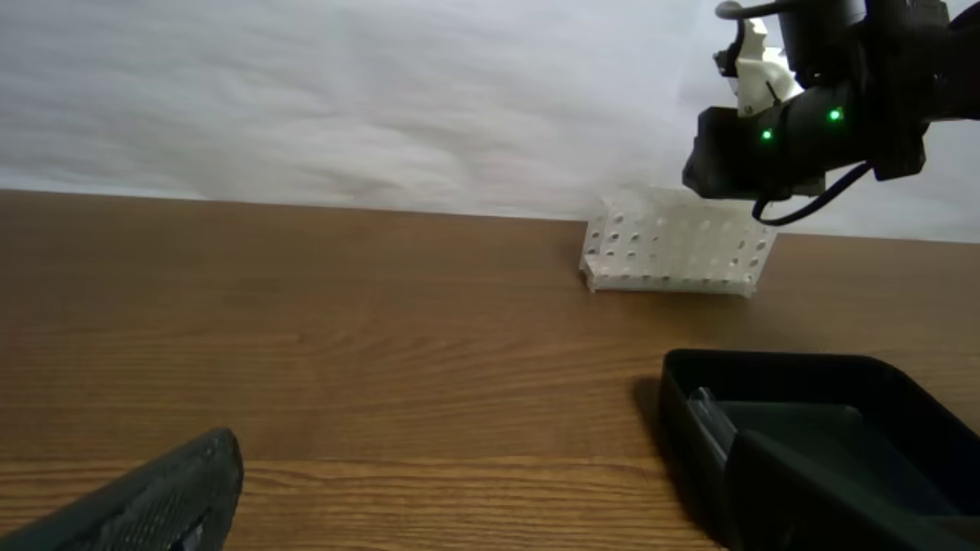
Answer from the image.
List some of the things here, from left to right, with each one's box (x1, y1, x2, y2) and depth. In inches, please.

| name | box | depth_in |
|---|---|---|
| white perforated rack | [580, 187, 776, 297] | 18.9 |
| black plastic tray | [658, 350, 980, 551] | 13.4 |

